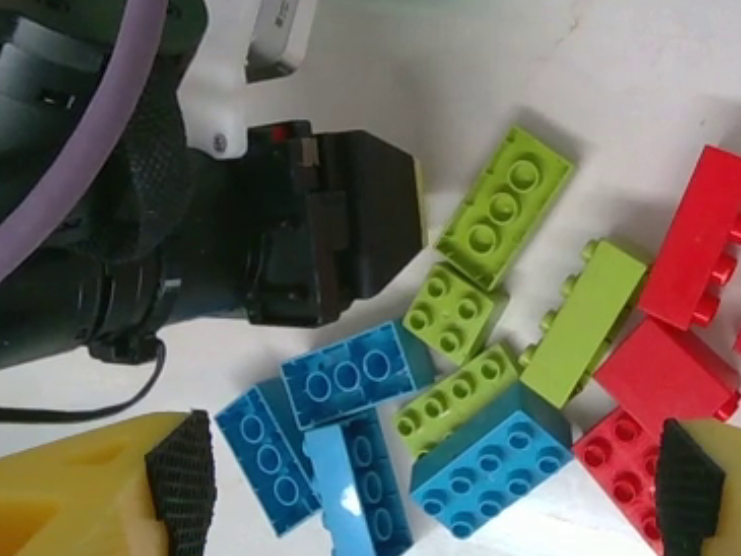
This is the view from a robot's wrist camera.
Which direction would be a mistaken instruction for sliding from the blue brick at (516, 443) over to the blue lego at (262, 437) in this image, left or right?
right
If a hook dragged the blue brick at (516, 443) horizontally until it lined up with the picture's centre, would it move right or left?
left
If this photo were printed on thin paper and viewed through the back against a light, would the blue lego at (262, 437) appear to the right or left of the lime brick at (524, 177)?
right
